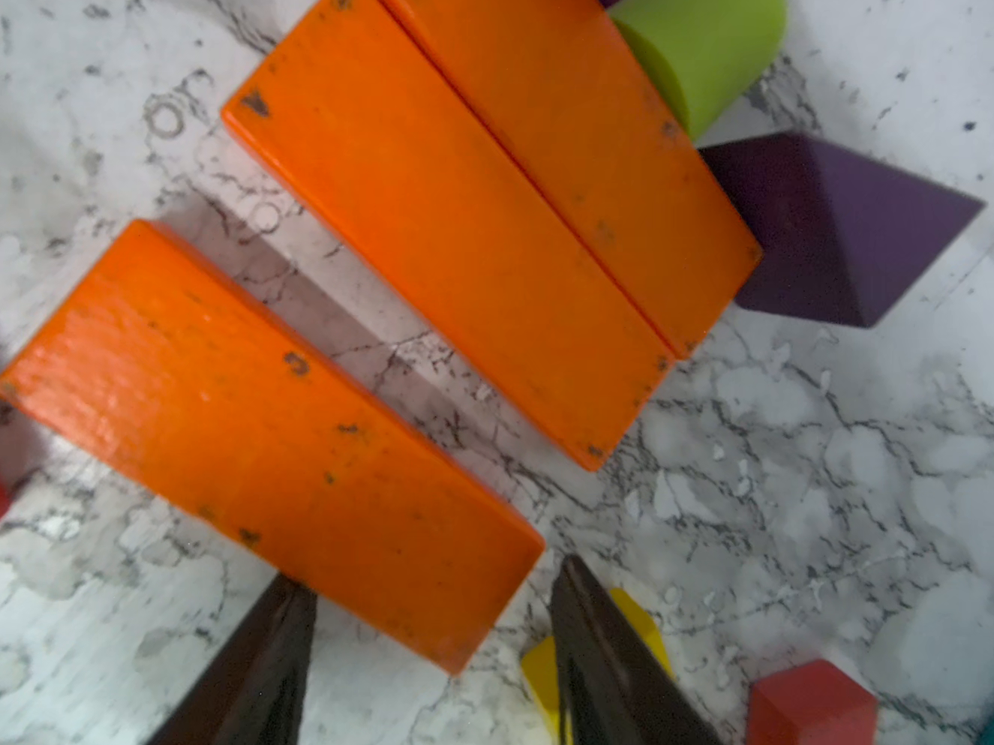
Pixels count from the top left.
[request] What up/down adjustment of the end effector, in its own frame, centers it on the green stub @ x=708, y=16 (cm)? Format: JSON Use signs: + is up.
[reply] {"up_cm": 9.1}
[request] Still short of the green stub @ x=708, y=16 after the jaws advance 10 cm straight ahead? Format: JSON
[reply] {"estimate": false}
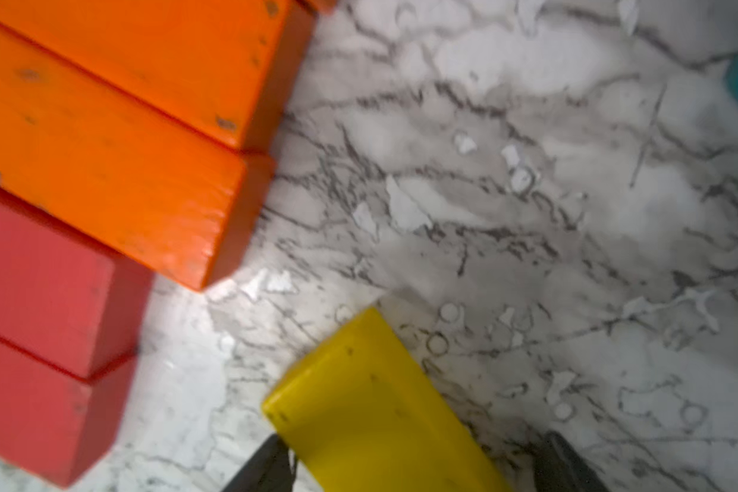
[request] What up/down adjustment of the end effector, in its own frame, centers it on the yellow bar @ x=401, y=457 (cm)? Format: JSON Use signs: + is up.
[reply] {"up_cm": 1.1}
